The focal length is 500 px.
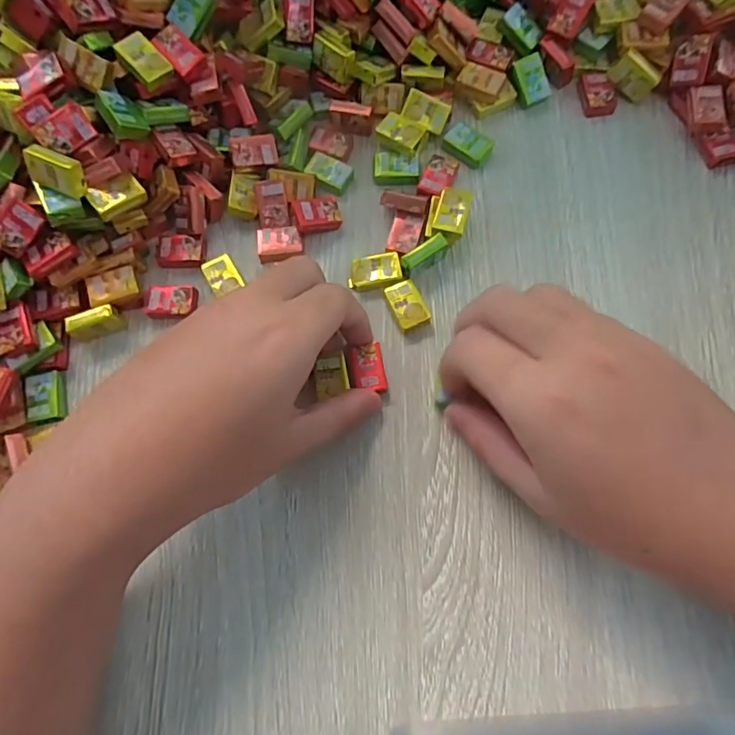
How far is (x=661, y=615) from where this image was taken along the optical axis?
22.4 cm

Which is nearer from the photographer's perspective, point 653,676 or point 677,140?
point 653,676

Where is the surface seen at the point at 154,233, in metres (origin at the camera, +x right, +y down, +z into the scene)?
(-0.123, -0.077, 0.291)

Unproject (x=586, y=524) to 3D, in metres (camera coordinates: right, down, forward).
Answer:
(0.081, 0.058, 0.188)

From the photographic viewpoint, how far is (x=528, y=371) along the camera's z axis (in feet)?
0.619

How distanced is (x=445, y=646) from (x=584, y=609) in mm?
65

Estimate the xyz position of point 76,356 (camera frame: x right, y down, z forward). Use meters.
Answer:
(-0.160, -0.006, 0.277)

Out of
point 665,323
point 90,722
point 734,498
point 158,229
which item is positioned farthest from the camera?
point 158,229

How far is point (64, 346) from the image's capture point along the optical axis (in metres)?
0.271

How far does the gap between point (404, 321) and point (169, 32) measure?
7.68 inches

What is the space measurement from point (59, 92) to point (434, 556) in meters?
0.289

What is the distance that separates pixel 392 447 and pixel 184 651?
0.135m

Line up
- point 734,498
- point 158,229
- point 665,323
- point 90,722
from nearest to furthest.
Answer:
point 734,498
point 90,722
point 665,323
point 158,229

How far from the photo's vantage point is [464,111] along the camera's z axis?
304mm

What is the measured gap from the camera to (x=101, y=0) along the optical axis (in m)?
0.256

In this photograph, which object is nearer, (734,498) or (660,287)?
(734,498)

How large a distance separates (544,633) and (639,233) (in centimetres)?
21.1

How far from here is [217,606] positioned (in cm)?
23.9

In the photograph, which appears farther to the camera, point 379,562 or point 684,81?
point 684,81

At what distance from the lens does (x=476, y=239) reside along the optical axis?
0.281 metres

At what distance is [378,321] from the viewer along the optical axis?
0.892 ft

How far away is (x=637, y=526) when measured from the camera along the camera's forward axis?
0.570 ft

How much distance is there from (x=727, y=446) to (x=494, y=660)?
0.436ft
